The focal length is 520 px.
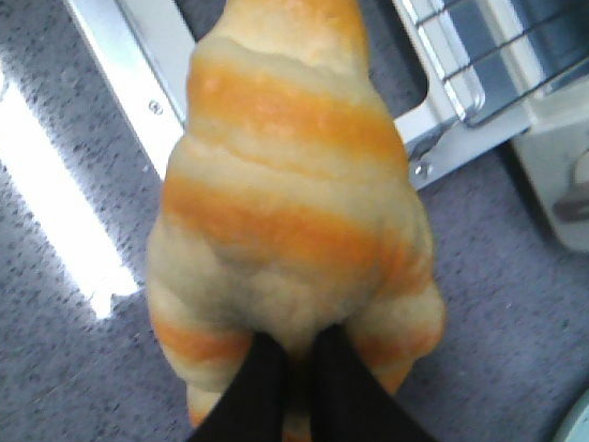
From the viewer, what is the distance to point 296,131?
0.105m

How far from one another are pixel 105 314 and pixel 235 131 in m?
0.173

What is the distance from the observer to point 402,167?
0.393 feet

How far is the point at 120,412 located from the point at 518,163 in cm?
25.0

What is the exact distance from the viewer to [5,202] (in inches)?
9.48

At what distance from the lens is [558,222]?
263mm

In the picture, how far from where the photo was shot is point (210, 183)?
104 mm

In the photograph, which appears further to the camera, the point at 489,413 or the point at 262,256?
the point at 489,413

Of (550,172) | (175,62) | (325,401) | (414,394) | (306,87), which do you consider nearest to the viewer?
(325,401)

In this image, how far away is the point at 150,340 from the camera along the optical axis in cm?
25.2

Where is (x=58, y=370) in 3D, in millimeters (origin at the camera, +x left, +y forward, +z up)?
(108, 243, -69)

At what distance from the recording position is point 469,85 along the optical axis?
0.814 ft

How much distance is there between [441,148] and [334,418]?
198mm

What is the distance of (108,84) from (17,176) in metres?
0.062

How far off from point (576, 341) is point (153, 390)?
0.240m

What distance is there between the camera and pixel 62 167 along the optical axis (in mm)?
246

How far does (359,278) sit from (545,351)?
24.5cm

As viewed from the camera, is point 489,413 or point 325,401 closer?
point 325,401

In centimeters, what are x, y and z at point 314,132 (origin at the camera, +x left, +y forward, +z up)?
(-0.4, 10.5, 1.8)

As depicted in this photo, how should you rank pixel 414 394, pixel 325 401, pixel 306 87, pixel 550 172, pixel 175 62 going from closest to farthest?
pixel 325 401 → pixel 306 87 → pixel 175 62 → pixel 550 172 → pixel 414 394

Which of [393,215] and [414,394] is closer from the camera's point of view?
[393,215]

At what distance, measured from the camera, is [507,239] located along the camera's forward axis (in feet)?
0.988

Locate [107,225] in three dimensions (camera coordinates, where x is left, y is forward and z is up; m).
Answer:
(0.088, 0.249, -0.002)
